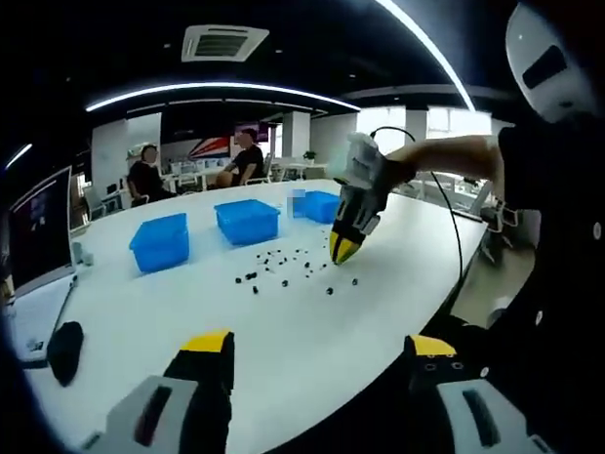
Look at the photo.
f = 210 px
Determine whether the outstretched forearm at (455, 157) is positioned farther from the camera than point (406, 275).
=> no
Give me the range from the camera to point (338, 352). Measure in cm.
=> ~16.7 cm
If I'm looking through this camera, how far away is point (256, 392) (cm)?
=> ~12.5 cm
